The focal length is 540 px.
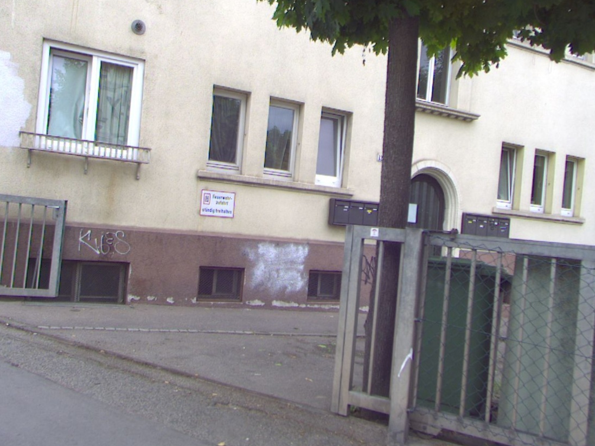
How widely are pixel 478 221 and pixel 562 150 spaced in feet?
8.46

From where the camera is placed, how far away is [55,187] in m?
6.35

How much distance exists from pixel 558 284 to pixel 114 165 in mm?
5331

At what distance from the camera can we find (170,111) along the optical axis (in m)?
6.95

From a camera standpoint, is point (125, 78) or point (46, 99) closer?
point (46, 99)

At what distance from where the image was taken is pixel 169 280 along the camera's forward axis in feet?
22.8

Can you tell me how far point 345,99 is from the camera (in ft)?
26.8

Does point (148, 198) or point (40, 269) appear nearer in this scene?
point (40, 269)

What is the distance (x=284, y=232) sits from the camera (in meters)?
7.82

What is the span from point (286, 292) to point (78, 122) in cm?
355

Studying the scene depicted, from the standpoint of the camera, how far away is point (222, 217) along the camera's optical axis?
24.2 feet

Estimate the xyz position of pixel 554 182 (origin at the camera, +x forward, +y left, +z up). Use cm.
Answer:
(1042, -489, 75)

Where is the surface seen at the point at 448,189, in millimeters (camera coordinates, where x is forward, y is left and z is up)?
(9244, -2563, 547)

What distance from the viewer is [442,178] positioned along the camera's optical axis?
8.99 metres

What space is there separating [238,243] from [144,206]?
1.37m

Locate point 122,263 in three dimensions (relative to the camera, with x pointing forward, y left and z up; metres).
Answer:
(6.66, 2.20, -0.49)

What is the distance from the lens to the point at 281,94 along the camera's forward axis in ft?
25.0

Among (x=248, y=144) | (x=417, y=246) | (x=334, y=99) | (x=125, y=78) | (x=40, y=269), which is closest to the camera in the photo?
(x=417, y=246)

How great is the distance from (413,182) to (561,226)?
27.0ft

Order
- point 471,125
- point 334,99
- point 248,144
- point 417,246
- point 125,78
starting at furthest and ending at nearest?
1. point 471,125
2. point 334,99
3. point 248,144
4. point 125,78
5. point 417,246

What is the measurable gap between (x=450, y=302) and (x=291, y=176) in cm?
495

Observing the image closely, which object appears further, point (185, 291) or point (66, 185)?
point (185, 291)

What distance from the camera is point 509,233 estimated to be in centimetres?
968
